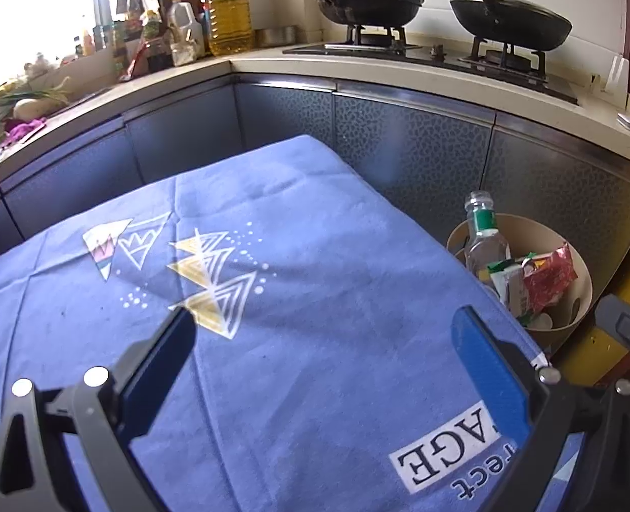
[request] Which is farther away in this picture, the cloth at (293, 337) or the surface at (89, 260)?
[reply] The surface at (89, 260).
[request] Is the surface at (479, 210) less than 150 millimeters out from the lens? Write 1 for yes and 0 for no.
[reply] 0
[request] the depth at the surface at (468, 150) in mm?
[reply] Approx. 532 millimeters.
